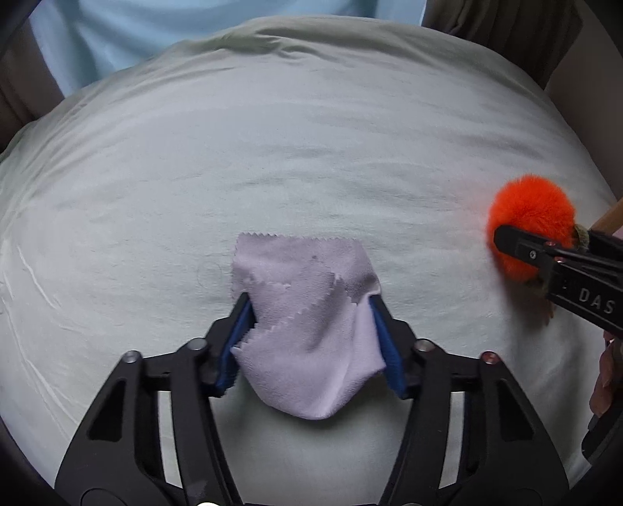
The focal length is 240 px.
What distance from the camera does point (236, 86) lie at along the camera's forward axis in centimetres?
20.4

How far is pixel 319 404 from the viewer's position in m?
0.075

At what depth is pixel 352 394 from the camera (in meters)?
0.078

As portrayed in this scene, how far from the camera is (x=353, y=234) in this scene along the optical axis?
0.429 feet

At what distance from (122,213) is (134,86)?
266 mm

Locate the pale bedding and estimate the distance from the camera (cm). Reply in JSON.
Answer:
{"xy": [312, 156], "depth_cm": 15.7}

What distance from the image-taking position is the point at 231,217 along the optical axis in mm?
132

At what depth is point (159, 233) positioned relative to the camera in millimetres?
124

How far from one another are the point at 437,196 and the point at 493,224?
45 millimetres

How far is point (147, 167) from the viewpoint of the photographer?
14.9 cm

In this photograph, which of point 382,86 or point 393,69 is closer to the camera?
point 382,86

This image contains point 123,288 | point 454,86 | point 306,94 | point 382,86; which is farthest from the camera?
point 454,86

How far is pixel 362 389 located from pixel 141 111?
0.317 meters

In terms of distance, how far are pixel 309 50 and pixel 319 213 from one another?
0.262 meters

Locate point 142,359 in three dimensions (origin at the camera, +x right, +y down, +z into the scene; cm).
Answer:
(-6.0, 4.2, 6.2)

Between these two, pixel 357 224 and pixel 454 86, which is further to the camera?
pixel 454 86

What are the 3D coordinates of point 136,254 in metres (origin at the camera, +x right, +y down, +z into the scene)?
(-0.107, 0.009, 0.117)

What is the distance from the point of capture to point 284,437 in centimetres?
8.1
